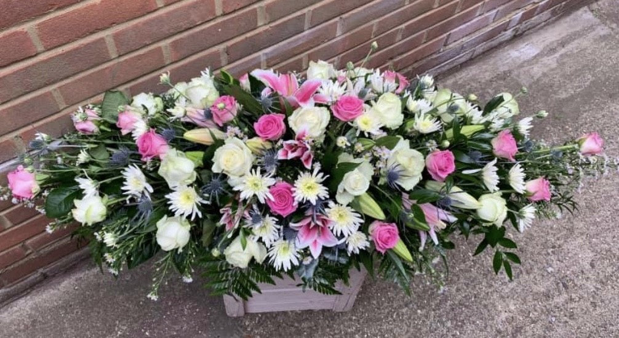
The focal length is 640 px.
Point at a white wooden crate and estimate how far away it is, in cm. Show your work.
Location: (295, 298)
Edges: (226, 305), (358, 290)
Apparent span = √((358 − 226)² + (305 − 290)²) = 133 px
Real span ≈ 33.4 cm
Distance = focal length × real span ÷ apparent span = 640 × 33.4 ÷ 133 = 160.7 cm
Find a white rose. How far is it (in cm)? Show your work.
Location: (406, 164)
Edges: (400, 140), (412, 188)
Apparent span = √((412 − 400)² + (188 − 140)²) = 49 px
Real span ≈ 9.5 cm
Distance = focal length × real span ÷ apparent span = 640 × 9.5 ÷ 49 = 124.1 cm
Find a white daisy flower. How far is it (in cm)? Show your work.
Location: (255, 186)
Edges: (232, 188), (274, 183)
Apparent span = √((274 − 232)² + (188 − 183)²) = 42 px
Real span ≈ 7.8 cm
Distance = focal length × real span ÷ apparent span = 640 × 7.8 ÷ 42 = 118.9 cm
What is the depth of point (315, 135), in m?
1.199
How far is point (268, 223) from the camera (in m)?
1.229
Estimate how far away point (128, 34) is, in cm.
131.5
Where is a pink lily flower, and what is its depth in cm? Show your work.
Location: (289, 87)
Edges: (250, 73), (314, 96)
Apparent span = √((314 − 250)² + (96 − 73)²) = 68 px
Real span ≈ 13.6 cm
Distance = focal length × real span ÷ apparent span = 640 × 13.6 ÷ 68 = 128.0 cm
